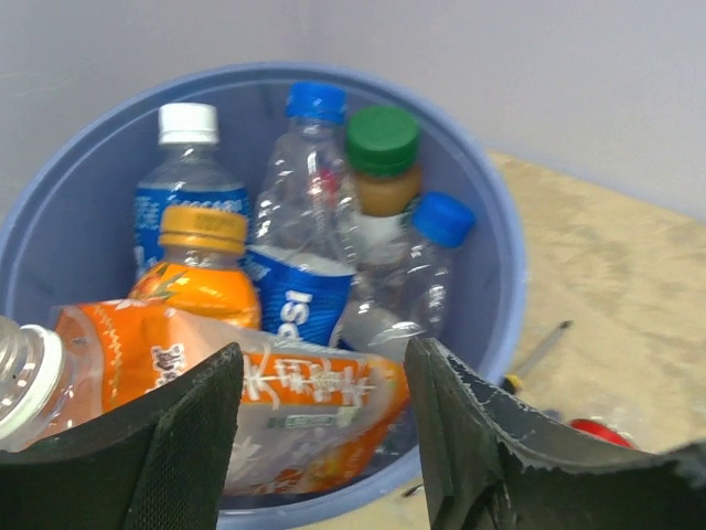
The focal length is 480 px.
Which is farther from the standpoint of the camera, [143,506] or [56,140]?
[56,140]

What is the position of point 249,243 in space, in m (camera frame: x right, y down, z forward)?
(-0.055, -0.012, 0.257)

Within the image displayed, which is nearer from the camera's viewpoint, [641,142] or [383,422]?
[383,422]

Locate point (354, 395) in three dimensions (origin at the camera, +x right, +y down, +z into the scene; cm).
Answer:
(0.1, 5.6, 20.4)

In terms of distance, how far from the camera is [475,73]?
1.842ft

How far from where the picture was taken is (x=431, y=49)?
561 mm

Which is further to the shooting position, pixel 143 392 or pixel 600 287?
pixel 600 287

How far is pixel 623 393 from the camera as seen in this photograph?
18.30 inches

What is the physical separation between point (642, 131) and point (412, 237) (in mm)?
415

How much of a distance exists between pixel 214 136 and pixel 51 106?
0.17m

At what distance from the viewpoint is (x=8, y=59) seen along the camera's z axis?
300 millimetres

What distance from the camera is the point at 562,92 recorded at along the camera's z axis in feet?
1.75

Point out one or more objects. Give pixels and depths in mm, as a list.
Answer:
- capless orange-labelled bottle (314, 385): 188 mm

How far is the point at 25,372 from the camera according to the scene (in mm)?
121

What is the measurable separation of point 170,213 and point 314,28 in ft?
1.58

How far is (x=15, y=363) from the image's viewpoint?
0.12 metres

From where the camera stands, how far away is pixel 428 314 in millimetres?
258

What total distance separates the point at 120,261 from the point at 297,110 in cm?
13.4
